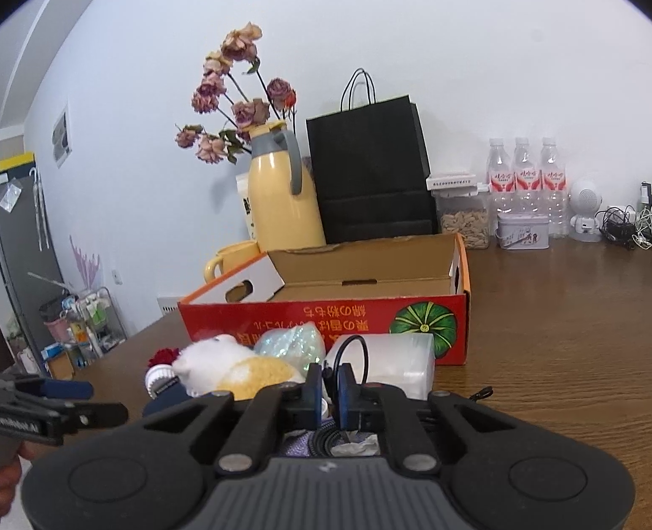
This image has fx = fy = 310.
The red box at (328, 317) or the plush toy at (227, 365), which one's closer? The plush toy
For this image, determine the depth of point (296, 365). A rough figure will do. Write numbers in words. Twenty-four centimetres
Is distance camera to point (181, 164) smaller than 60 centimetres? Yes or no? No
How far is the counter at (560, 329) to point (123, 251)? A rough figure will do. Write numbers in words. One hundred sixty-eight centimetres
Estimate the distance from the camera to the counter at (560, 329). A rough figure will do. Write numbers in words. Twenty-six centimetres
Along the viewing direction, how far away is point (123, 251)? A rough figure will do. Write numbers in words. One hundred thirty-five centimetres
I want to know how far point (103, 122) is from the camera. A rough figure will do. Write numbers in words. One hundred sixteen centimetres
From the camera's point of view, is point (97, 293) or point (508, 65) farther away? Point (97, 293)
